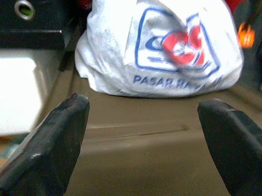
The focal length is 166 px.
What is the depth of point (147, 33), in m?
0.266
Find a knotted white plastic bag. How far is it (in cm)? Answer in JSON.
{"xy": [164, 53], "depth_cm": 27.4}
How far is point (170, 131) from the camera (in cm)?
21.9
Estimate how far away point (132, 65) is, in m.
0.268
